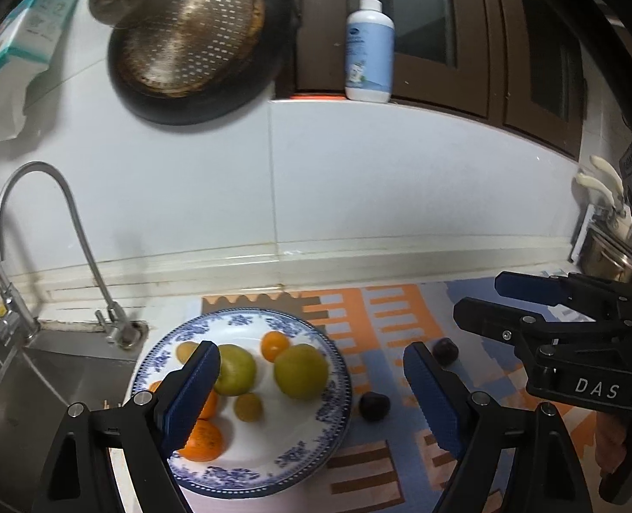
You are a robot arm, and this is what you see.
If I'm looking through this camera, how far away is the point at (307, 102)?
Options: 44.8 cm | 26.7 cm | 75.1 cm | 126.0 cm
26.7 cm
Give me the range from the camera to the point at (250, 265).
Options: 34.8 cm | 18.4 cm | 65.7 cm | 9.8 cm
34.8 cm
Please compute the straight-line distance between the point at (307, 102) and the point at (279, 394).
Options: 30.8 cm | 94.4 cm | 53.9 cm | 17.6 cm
30.8 cm
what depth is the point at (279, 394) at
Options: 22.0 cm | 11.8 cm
22.0 cm
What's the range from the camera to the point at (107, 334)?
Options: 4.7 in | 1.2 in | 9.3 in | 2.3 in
9.3 in
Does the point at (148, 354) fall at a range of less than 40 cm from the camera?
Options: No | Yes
Yes
